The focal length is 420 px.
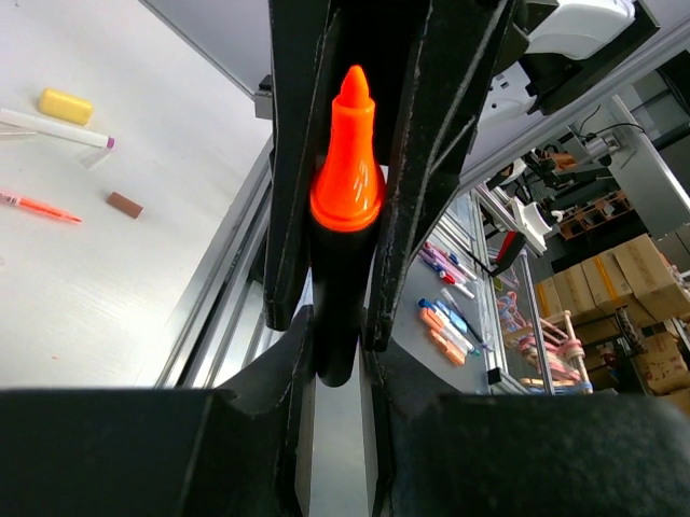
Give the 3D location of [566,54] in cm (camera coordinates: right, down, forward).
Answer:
(19.7, -18.6, 37.2)

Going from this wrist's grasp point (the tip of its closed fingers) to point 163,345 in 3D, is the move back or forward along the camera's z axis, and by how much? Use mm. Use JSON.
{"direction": "forward", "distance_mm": 224}

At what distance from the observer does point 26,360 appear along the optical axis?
0.29 metres

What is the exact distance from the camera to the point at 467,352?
0.75m

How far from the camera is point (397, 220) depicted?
0.09 meters

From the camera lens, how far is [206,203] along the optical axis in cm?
49.0

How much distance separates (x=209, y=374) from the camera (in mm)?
395

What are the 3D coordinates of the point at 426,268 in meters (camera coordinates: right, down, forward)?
(0.152, 0.012, 0.804)

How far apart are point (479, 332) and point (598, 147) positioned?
466 millimetres

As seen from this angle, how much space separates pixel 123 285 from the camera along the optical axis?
0.37m

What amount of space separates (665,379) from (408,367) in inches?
165.12

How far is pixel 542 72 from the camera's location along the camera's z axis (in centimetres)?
41.5

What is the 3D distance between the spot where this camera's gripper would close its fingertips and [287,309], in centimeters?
6.1

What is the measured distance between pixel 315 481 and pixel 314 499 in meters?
0.01

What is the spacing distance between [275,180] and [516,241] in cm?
101.6

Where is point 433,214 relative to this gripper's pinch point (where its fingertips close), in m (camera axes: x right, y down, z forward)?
(0.029, -0.034, -0.020)

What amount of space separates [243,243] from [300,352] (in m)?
0.43

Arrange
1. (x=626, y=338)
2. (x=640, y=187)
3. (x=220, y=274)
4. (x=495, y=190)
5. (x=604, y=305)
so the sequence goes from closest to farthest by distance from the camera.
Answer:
(x=220, y=274) → (x=640, y=187) → (x=495, y=190) → (x=626, y=338) → (x=604, y=305)

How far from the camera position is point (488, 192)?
1326 mm

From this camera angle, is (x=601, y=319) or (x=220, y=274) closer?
(x=220, y=274)

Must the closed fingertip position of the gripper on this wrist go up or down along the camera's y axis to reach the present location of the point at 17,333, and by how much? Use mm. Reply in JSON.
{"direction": "down", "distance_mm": 32}

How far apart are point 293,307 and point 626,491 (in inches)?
2.80

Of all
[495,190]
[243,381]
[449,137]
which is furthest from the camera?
[495,190]

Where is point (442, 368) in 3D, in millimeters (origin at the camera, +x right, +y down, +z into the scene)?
(154, 171, 676)

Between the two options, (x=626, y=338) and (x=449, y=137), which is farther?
(x=626, y=338)

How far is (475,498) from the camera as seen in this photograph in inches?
1.30

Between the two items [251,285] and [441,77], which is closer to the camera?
[441,77]
